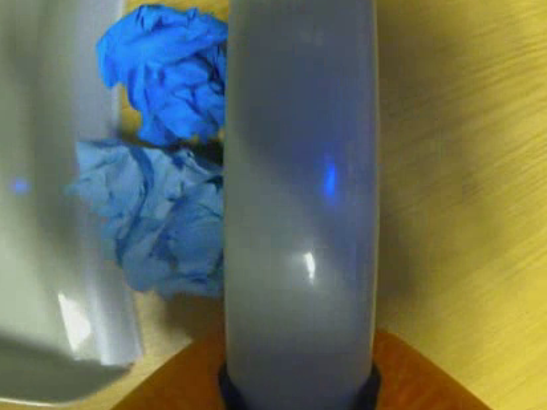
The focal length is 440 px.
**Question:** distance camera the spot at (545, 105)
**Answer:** 11.8 centimetres

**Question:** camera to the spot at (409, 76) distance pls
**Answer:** 11.6 centimetres

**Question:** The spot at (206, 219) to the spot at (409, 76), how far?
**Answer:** 7.5 centimetres

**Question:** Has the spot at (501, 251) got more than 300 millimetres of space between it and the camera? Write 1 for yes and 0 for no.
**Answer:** 0

